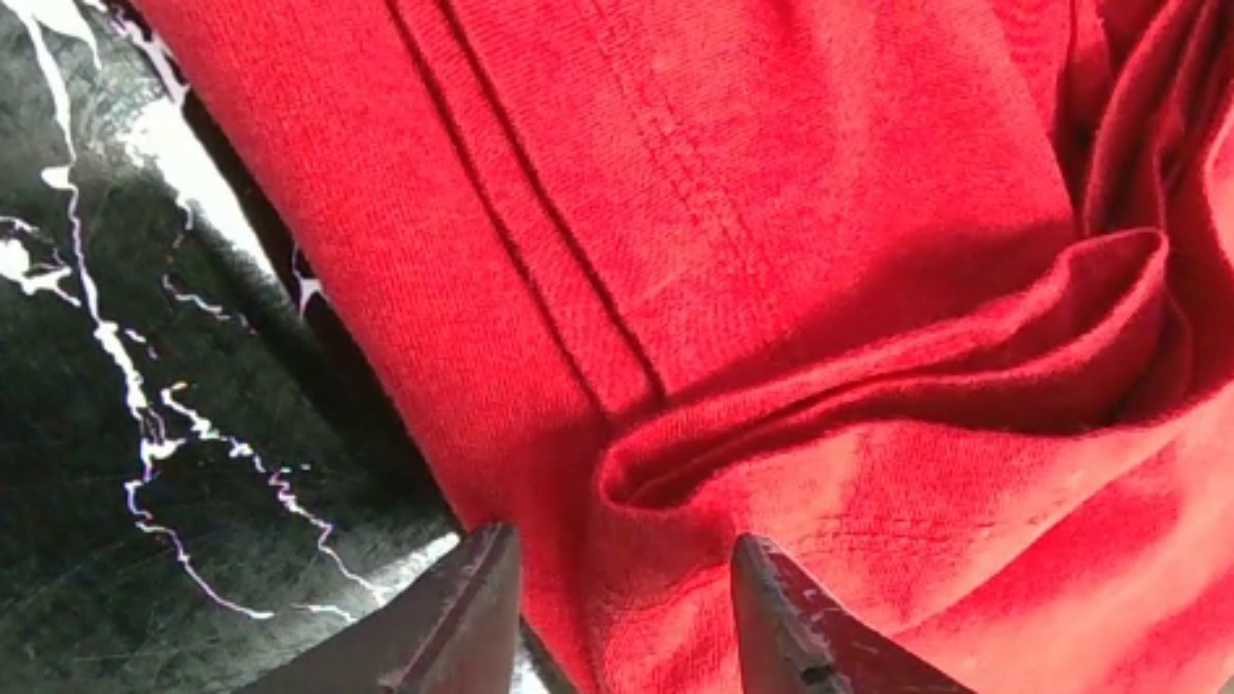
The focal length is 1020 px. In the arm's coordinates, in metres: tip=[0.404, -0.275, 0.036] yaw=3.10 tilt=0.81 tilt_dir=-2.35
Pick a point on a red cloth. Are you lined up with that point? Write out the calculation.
Red cloth: pixel (851, 176)
Where the gripper would land, going straight down: (612, 551)
Offset right in the image ≈ 0.048 m
Offset up in the image ≈ 0.054 m
Image right, in the arm's axes = (cos(yaw), sin(yaw)) = (cos(3.10), sin(3.10)) = (-0.999, 0.042)
Image up, in the arm's axes = (-sin(yaw), cos(yaw)) = (-0.042, -0.999)
Move = offset right × image right + offset up × image up = 0.048 × (-0.999, 0.042) + 0.054 × (-0.042, -0.999) = (-0.050, -0.052) m
Goal = tip + move = (0.404, -0.275) + (-0.050, -0.052) = (0.354, -0.327) m
Length of the move = √((-0.050)² + (-0.052)²) = 0.072 m
Lined up (within 0.02 m)? 0.072 ≥ 0.02, so no
